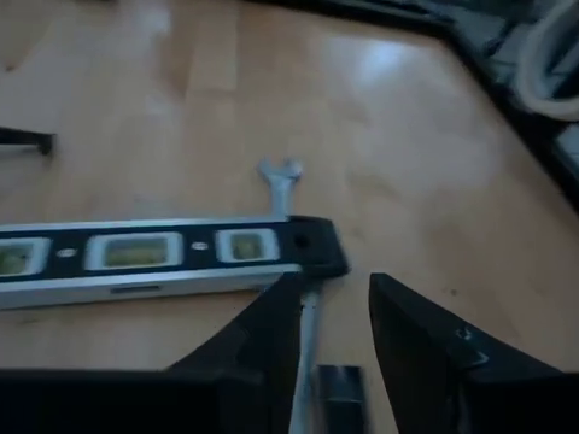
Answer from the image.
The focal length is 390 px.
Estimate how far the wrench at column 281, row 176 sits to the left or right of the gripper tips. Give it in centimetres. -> Left: 2.2 centimetres
